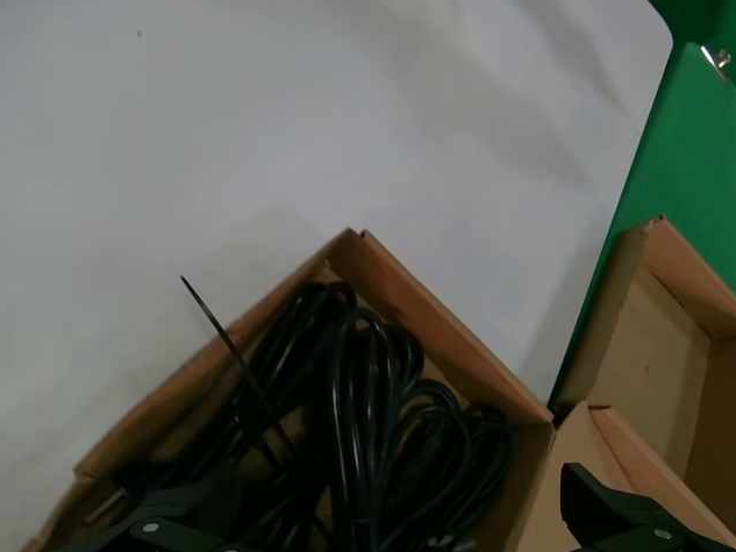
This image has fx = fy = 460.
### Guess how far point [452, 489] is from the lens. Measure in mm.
273 mm

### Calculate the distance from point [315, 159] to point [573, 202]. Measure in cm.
29.0 cm

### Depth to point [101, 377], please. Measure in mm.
235 mm

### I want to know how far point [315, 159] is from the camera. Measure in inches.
13.3 in

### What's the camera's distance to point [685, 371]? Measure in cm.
48.2 cm

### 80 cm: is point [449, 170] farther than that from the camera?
No

